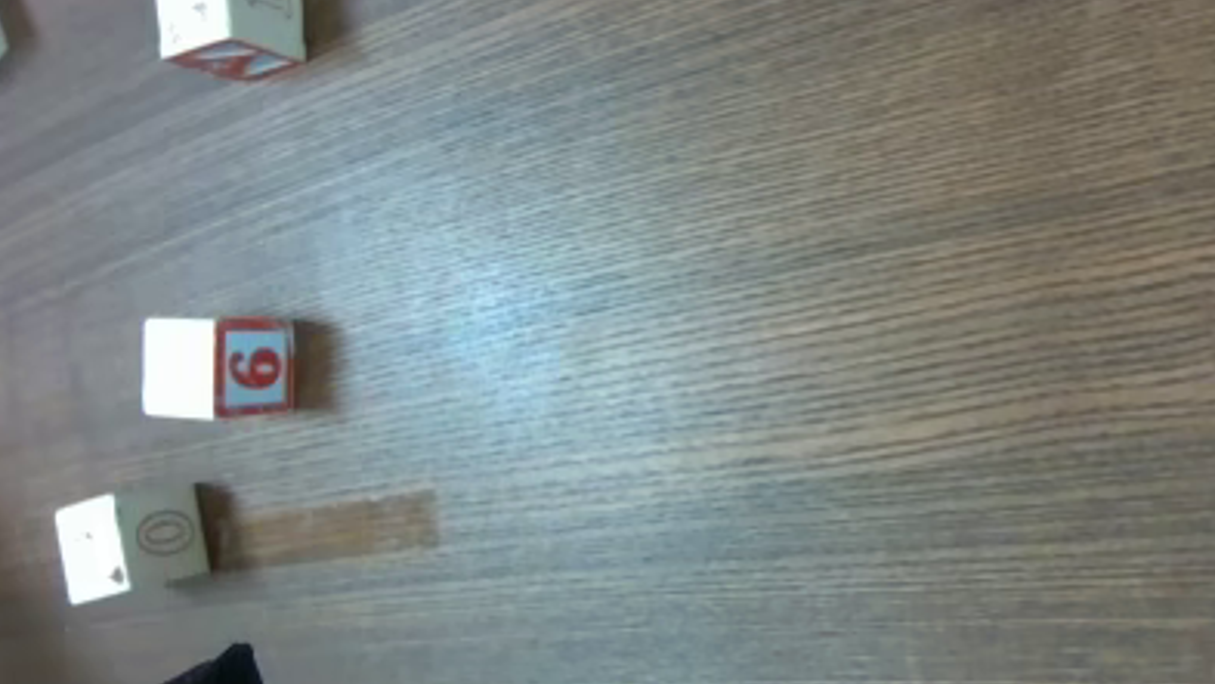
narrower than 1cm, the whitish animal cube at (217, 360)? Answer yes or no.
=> No
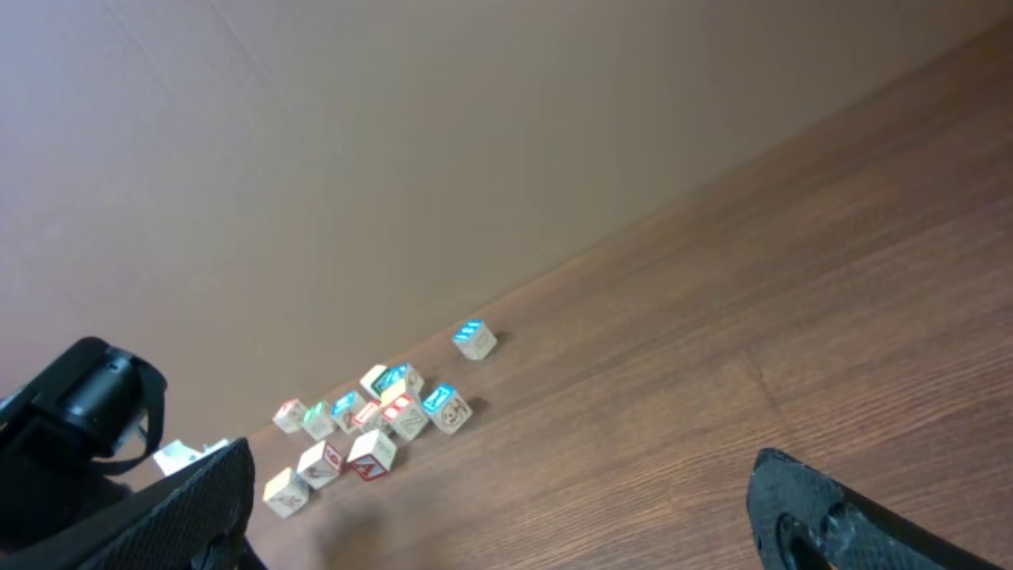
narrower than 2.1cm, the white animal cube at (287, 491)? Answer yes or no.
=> No
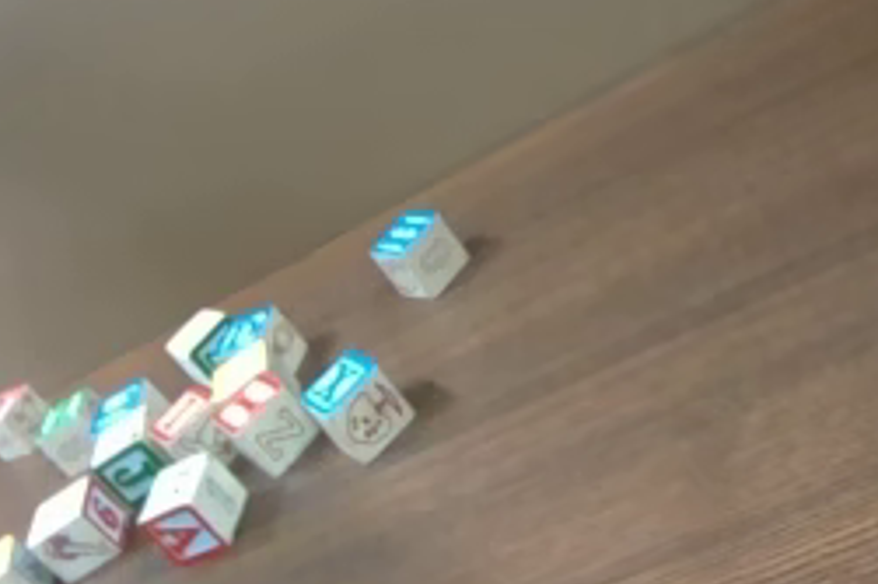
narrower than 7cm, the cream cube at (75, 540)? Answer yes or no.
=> Yes
